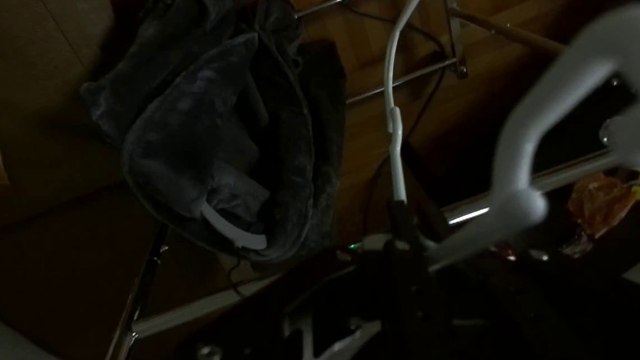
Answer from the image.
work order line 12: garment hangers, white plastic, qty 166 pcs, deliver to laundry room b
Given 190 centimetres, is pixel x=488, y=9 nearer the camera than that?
yes
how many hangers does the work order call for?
166 pcs
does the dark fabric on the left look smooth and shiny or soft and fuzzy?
it looks soft and fuzzy, a bit like plush or velvet.
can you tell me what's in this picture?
it's a dim view of a dark, plush garment hanging around a white hanger, with metal rack bars, more pale plastic pieces up close and a wood-look floor behind.
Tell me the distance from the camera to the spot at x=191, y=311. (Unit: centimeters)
46.0 centimetres
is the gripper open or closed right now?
i can't tell for sure, since the bottom of the view is too dark to make out the jaws clearly.
